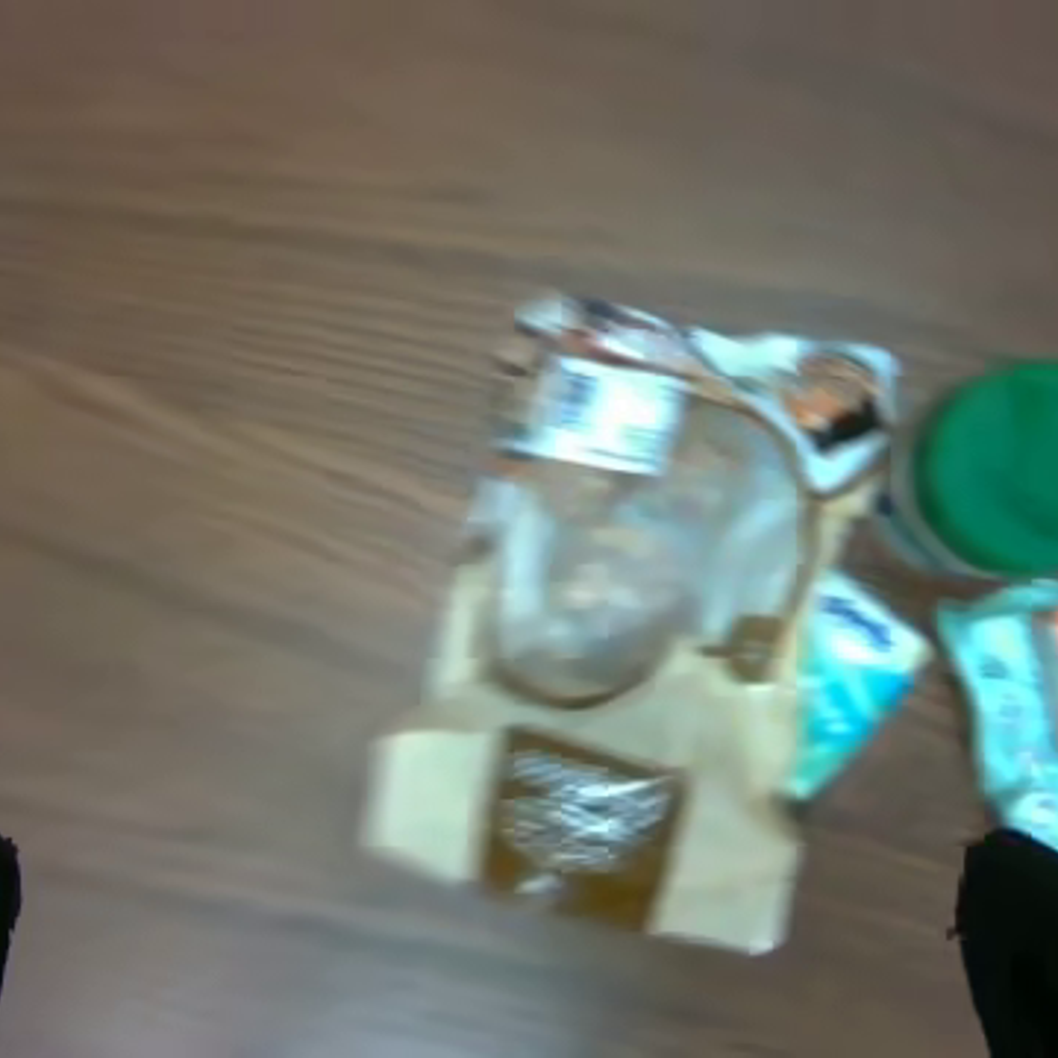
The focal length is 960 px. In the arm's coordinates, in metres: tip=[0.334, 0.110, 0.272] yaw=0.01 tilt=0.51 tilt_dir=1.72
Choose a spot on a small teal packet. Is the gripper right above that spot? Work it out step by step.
Small teal packet: pixel (841, 683)
Spot straight below the gripper: (563, 673)
Offset right in the image ≈ 0.098 m
Offset up in the image ≈ -0.002 m
Image right, in the arm's axes = (cos(yaw), sin(yaw)) = (cos(0.01), sin(0.01)) = (1.000, 0.010)
Image up, in the arm's axes = (-sin(yaw), cos(yaw)) = (-0.010, 1.000)
Move = offset right × image right + offset up × image up = 0.098 × (1.000, 0.010) + (-0.002) × (-0.010, 1.000) = (0.098, -0.001) m
Target = tip + move = (0.334, 0.110) + (0.098, -0.001) = (0.432, 0.109) m
Length of the move = √(0.098² + (-0.001)²) = 0.098 m
Lined up (within 0.02 m)? 0.098 ≥ 0.02, so no
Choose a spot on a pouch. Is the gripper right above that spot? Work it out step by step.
Pouch: pixel (601, 692)
Spot straight below the gripper: (563, 673)
Offset right in the image ≈ 0.013 m
Offset up in the image ≈ -0.006 m
Image right, in the arm's axes = (cos(yaw), sin(yaw)) = (cos(0.01), sin(0.01)) = (1.000, 0.010)
Image up, in the arm's axes = (-sin(yaw), cos(yaw)) = (-0.010, 1.000)
Move = offset right × image right + offset up × image up = 0.013 × (1.000, 0.010) + (-0.006) × (-0.010, 1.000) = (0.013, -0.006) m
Target = tip + move = (0.334, 0.110) + (0.013, -0.006) = (0.347, 0.104) m
Length of the move = √(0.013² + (-0.006)²) = 0.014 m
Lined up (within 0.02 m)? 0.014 < 0.02, so yes
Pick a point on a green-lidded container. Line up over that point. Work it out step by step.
Green-lidded container: pixel (1033, 465)
Spot straight below the gripper: (563, 673)
Offset right in the image ≈ 0.140 m
Offset up in the image ≈ 0.068 m
Image right, in the arm's axes = (cos(yaw), sin(yaw)) = (cos(0.01), sin(0.01)) = (1.000, 0.010)
Image up, in the arm's axes = (-sin(yaw), cos(yaw)) = (-0.010, 1.000)
Move = offset right × image right + offset up × image up = 0.140 × (1.000, 0.010) + 0.068 × (-0.010, 1.000) = (0.139, 0.069) m
Target = tip + move = (0.334, 0.110) + (0.139, 0.069) = (0.473, 0.179) m
Length of the move = √(0.139² + 0.069²) = 0.155 m
Lined up before the move (within 0.02 m)? 0.155 ≥ 0.02, so no
